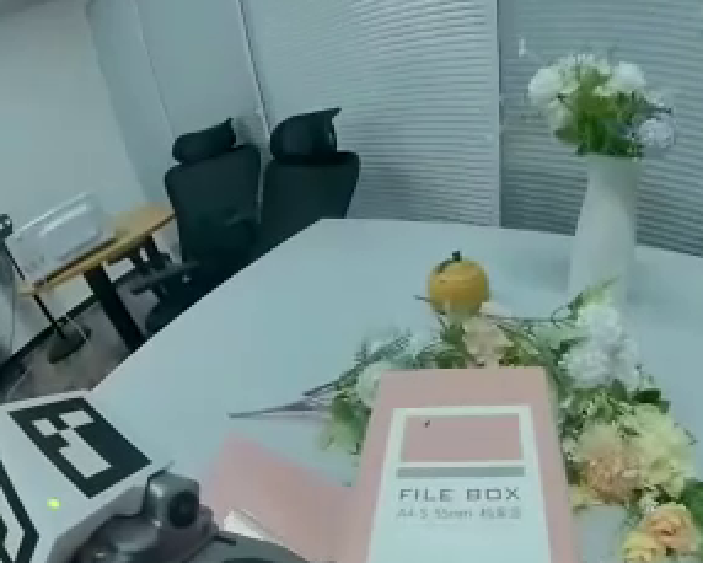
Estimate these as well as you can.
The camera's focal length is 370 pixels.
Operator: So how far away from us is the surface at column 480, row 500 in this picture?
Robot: 0.076 meters.
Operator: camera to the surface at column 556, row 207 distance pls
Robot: 0.995 meters.
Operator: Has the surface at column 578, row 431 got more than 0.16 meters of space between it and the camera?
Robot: Yep.
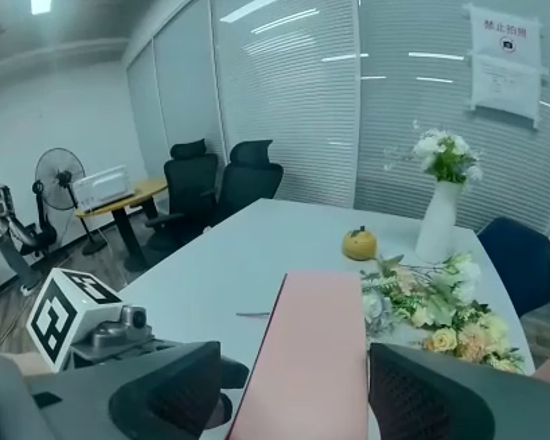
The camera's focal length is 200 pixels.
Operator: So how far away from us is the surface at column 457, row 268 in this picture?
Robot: 0.275 meters.
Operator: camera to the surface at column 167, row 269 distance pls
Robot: 0.570 meters.
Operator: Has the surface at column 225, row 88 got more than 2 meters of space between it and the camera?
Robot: Nope.
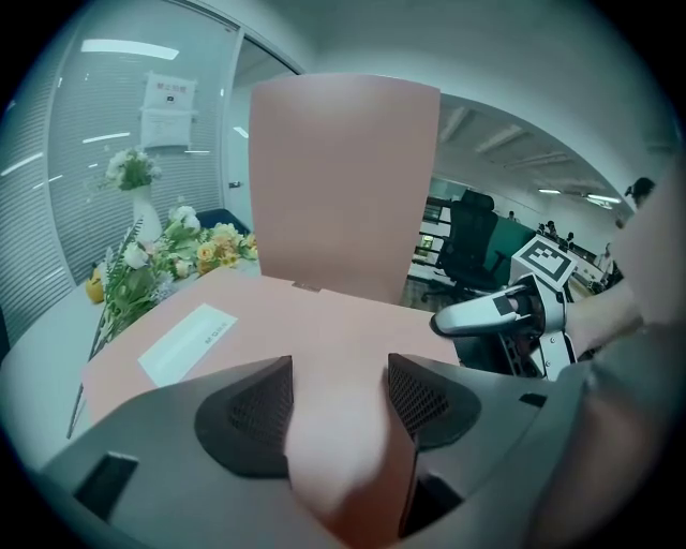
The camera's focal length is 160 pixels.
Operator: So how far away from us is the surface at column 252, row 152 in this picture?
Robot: 0.168 meters.
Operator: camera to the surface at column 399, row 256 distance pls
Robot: 0.228 meters.
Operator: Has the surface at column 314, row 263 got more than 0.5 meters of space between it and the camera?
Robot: Nope.
